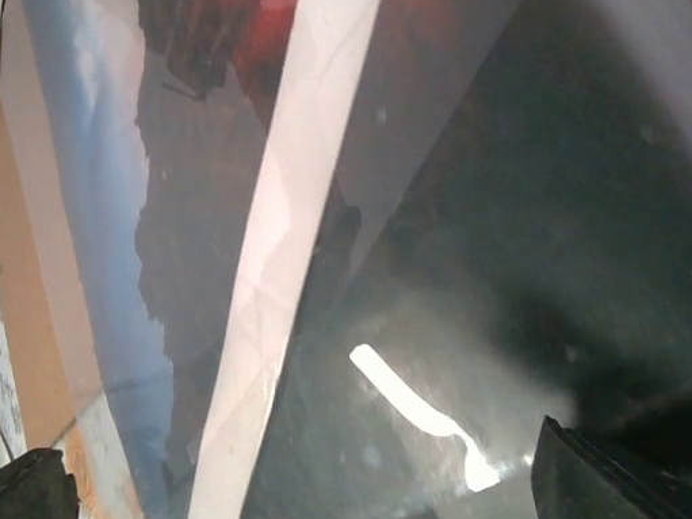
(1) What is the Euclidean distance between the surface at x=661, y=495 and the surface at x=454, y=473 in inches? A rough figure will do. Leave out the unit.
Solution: 2
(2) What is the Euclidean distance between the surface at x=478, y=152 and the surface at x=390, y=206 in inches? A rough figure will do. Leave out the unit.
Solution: 1
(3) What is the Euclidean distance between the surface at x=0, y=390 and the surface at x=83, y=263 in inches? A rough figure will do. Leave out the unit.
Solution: 7
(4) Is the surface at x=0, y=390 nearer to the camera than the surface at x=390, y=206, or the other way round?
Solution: surface at x=390, y=206
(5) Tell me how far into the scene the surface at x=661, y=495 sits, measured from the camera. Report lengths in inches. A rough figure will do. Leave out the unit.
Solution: 3
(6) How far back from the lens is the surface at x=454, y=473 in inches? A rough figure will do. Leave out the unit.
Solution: 5
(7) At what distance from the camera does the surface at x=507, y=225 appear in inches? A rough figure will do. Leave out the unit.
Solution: 4
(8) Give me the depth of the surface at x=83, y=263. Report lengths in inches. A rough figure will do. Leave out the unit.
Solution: 9
